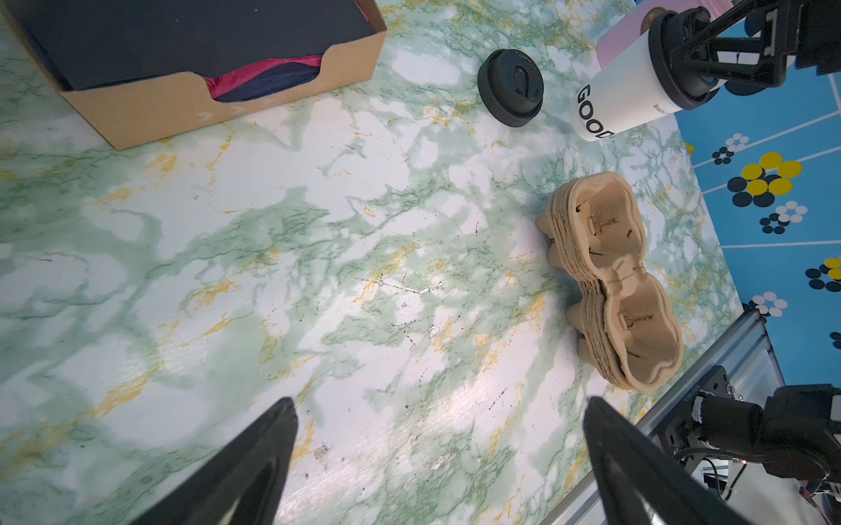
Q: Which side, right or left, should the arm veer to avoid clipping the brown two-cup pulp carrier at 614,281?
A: left
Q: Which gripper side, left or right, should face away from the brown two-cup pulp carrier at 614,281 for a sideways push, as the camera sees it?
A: left
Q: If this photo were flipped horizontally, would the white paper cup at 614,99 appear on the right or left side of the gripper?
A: left
